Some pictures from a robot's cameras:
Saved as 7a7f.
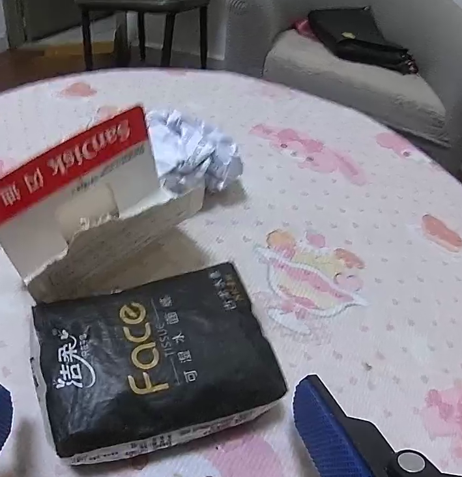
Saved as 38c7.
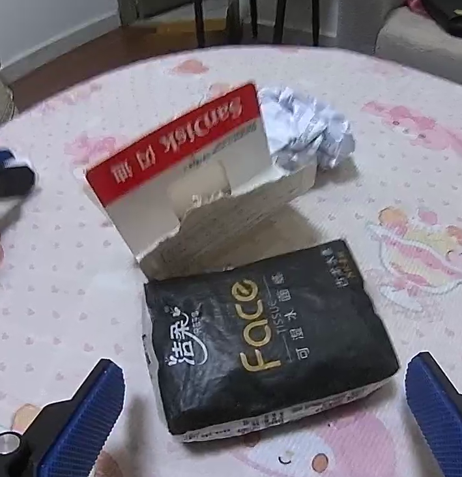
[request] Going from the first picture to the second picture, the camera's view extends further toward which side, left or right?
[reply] Left
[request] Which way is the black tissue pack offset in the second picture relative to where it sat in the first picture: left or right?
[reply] Right
